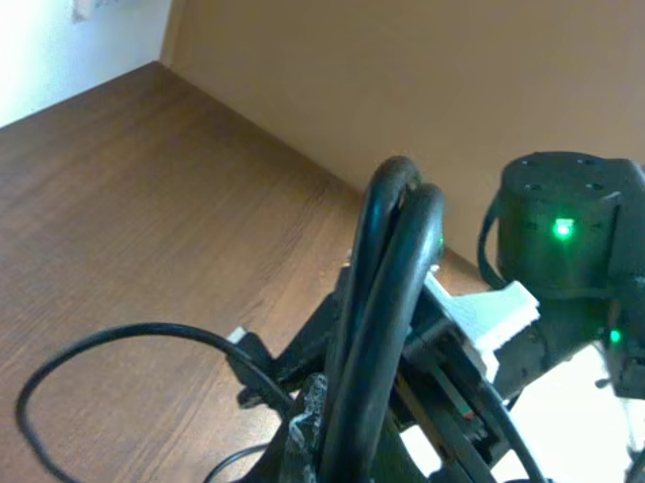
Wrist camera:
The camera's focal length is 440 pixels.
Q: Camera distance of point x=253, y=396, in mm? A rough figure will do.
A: 236 millimeters.
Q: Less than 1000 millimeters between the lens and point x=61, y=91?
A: Yes.
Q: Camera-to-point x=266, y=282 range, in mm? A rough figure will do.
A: 641 millimeters.
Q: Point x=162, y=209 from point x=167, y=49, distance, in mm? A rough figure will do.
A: 403 millimeters.
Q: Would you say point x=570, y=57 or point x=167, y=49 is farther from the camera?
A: Point x=167, y=49.
